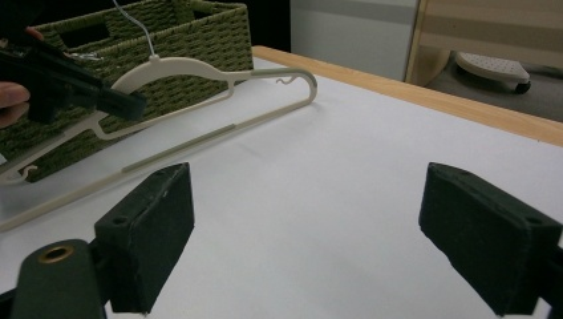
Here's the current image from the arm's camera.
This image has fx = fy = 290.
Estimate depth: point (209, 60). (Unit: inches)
Around 18.0 in.
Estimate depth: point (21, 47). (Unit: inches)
Around 9.5 in.
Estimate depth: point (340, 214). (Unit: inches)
Around 10.9 in.
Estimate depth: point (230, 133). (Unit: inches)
Around 15.6 in.
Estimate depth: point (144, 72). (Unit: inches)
Around 11.1 in.
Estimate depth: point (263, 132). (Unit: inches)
Around 15.5 in.
